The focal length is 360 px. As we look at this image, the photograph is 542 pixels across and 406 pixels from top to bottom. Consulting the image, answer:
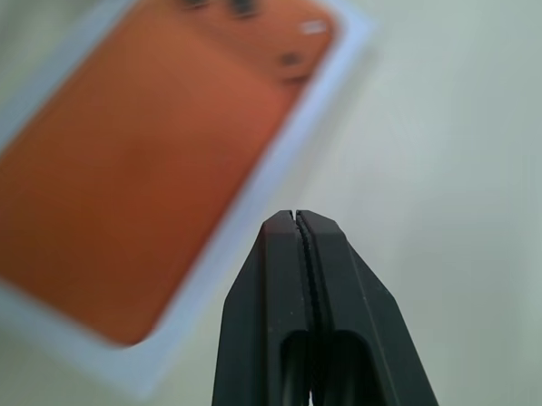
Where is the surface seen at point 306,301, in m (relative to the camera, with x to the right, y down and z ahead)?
(0.006, 0.018, 0.065)

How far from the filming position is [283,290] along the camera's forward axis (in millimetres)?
65

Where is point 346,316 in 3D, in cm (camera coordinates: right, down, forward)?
(1.3, 1.9, 6.0)

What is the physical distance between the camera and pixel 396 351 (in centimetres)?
6.0

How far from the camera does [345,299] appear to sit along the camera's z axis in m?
0.063

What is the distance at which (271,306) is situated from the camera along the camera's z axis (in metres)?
0.062

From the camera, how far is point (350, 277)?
0.067 meters

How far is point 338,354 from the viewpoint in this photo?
0.195ft

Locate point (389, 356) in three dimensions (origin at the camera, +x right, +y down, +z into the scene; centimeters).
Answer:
(1.9, 2.5, 5.9)

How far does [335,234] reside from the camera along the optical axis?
76 millimetres

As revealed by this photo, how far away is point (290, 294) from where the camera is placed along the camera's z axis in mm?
64

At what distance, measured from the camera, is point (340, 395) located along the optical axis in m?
0.062
